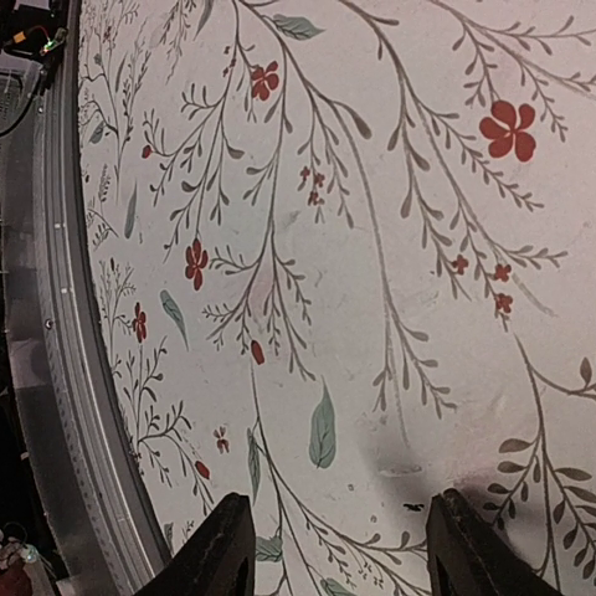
What's the along-axis gap between the gripper tips and the floral cloth located at (347, 248), in millimetres?
around 44 mm
What's the along-axis gap between the gripper tips and the metal rail located at (61, 373), in millimetres?
around 186 mm
Horizontal and vertical move so the jaws point at the floral cloth located at (347, 248), in millimetres?
right by 2 mm / up by 51 mm
Is the metal rail located at (61, 373) sitting left or right of the fingertips?
left
